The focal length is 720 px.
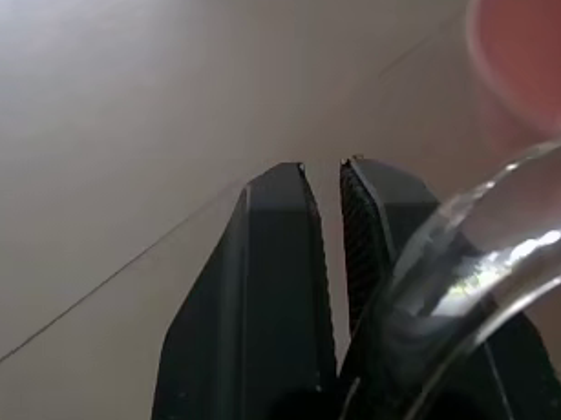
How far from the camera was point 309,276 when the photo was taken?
7.1 centimetres

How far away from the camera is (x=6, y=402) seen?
17.9 cm

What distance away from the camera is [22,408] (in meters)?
0.178

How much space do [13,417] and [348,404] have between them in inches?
5.21

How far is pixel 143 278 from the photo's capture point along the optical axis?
20.6 cm

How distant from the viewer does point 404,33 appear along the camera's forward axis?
288mm

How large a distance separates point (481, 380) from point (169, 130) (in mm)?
205

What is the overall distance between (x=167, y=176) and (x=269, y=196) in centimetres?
16.2

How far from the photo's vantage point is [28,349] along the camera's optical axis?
0.625 feet

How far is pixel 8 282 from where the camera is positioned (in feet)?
0.689

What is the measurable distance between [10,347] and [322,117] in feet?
0.409

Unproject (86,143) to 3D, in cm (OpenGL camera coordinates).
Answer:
(-6.9, 2.4, -25.7)

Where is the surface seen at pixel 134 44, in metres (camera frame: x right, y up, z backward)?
(-0.063, 0.072, -0.306)

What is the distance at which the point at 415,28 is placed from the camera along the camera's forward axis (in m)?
0.290

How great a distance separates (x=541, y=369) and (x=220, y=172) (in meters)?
0.177

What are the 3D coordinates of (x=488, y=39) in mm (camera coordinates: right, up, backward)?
(58, 47, -198)

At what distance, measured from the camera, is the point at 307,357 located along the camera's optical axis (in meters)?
0.064
